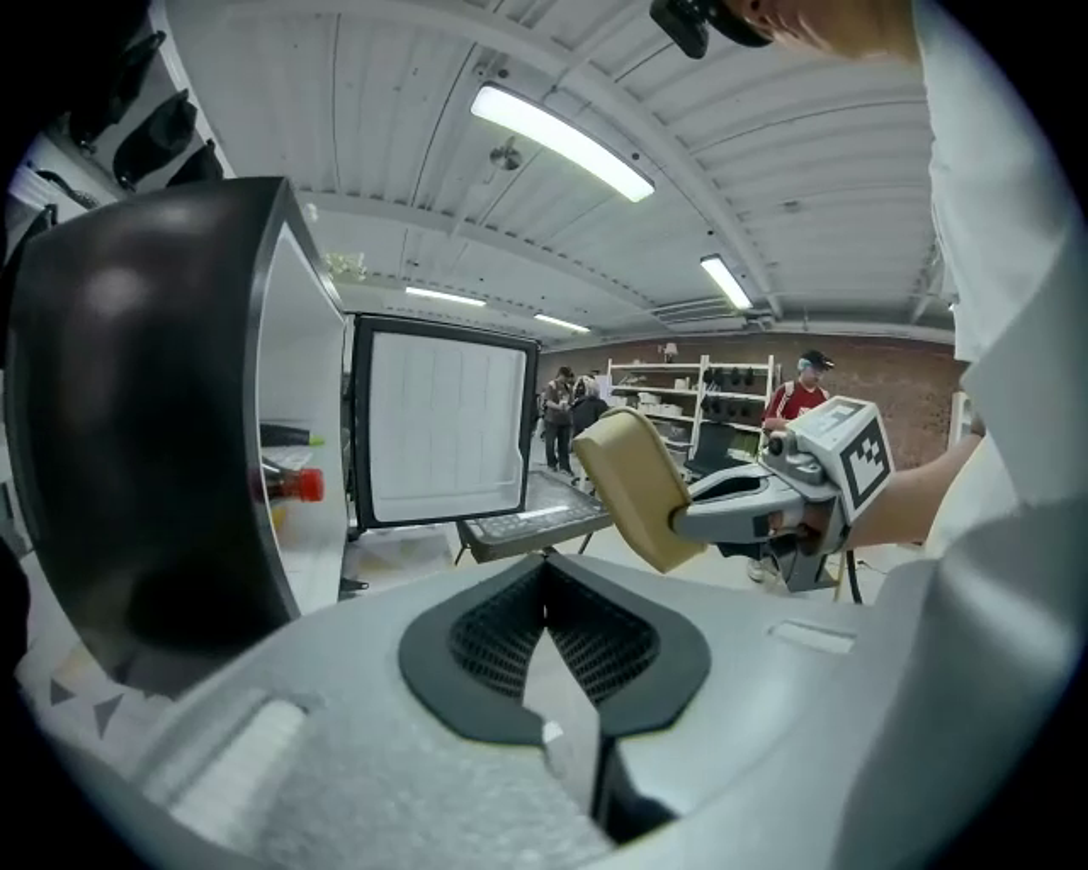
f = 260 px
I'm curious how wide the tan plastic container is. ~6.4 centimeters
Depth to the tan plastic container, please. ~20.1 centimeters
